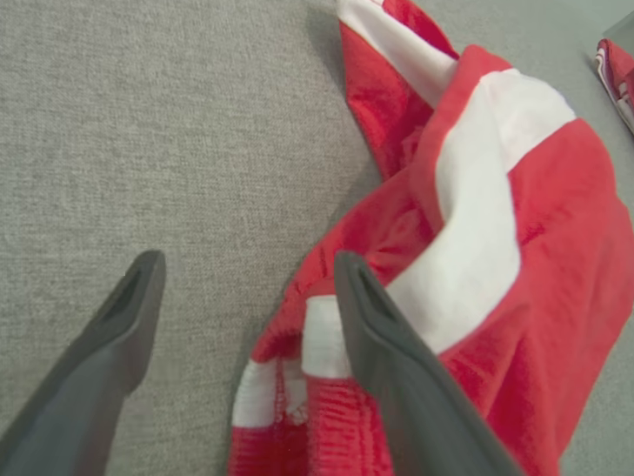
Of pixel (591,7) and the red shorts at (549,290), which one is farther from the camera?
Pixel (591,7).
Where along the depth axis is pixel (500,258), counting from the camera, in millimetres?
It's roughly 145mm from the lens.
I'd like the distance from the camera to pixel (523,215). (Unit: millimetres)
168mm, roughly.
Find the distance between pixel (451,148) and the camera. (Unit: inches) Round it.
Looks like 6in.
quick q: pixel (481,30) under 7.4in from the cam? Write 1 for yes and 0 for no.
0
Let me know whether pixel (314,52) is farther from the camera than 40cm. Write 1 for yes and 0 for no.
0
